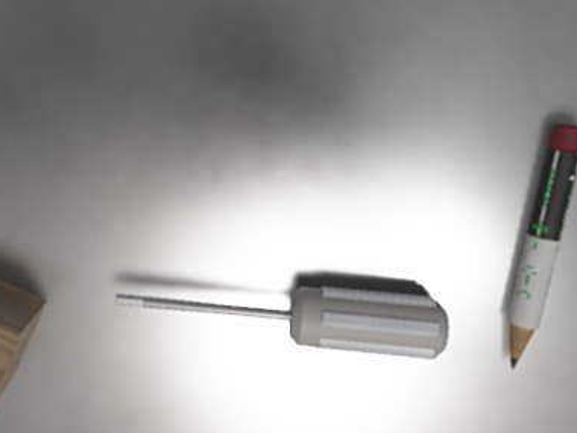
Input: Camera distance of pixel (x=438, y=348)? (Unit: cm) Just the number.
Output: 26
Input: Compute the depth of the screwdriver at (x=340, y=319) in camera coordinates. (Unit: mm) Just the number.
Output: 255
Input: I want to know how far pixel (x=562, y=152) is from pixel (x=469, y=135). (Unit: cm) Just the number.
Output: 3
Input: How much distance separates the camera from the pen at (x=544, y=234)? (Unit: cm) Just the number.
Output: 27
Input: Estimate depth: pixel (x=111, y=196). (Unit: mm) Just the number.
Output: 263
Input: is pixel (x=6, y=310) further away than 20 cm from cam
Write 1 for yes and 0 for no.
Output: 1
